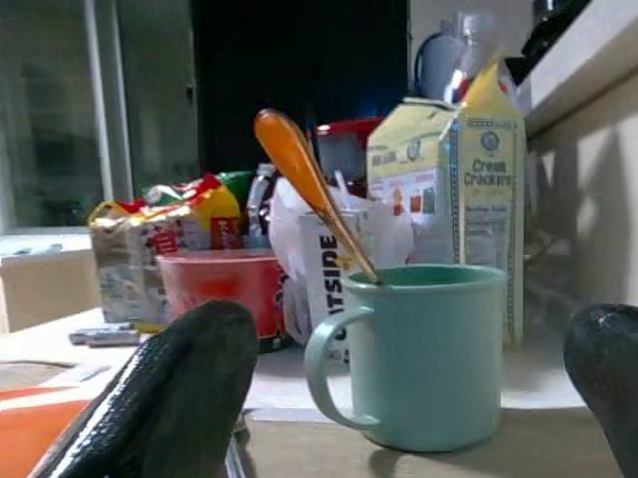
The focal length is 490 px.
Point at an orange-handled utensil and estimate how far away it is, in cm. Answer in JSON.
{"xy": [307, 170], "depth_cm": 17.9}
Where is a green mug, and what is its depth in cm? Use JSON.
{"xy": [422, 357], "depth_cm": 21.7}
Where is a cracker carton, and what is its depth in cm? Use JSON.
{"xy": [454, 184], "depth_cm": 36.5}
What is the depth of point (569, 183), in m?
0.436
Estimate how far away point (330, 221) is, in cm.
19.2
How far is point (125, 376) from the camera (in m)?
0.066
